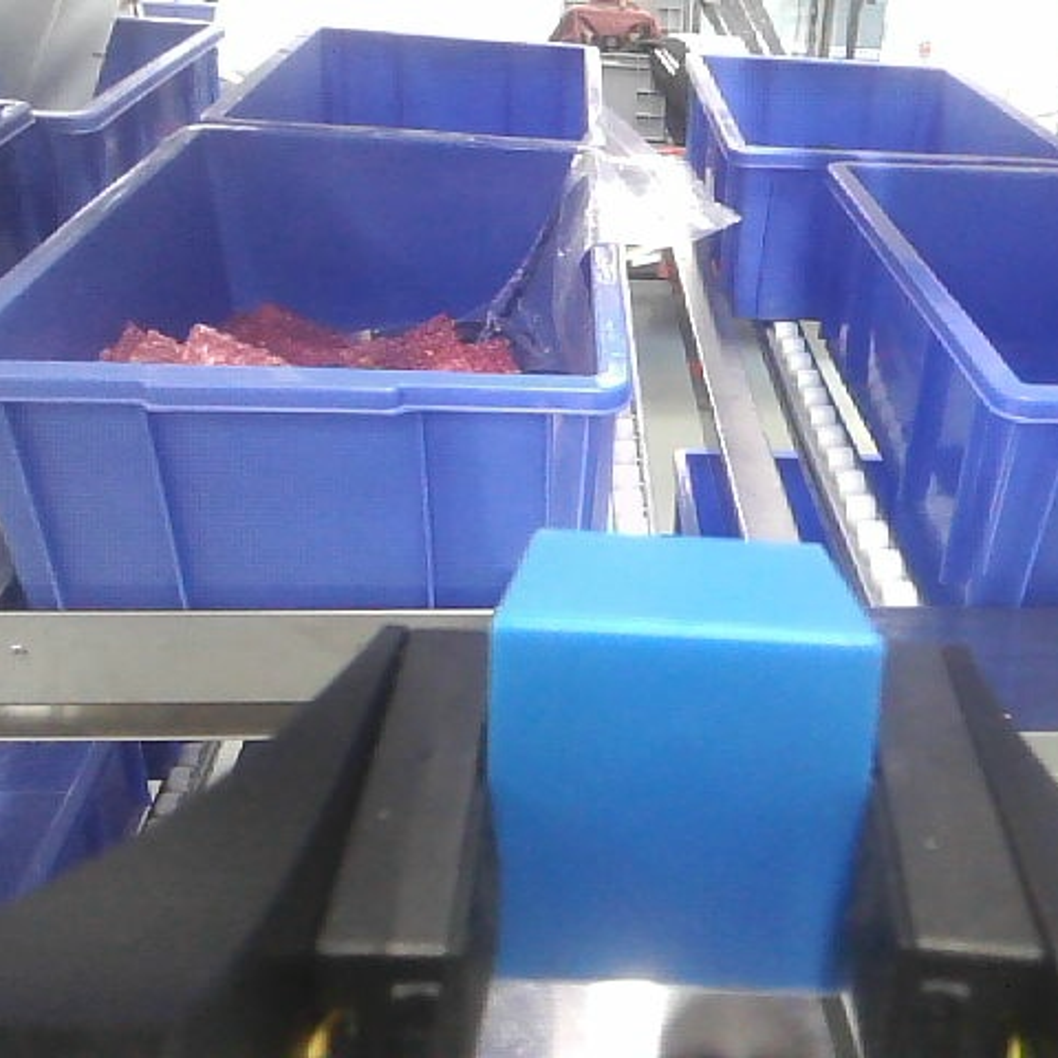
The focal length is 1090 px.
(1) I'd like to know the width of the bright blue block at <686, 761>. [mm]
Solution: Around 33 millimeters
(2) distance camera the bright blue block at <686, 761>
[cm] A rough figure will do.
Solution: Around 9 centimeters
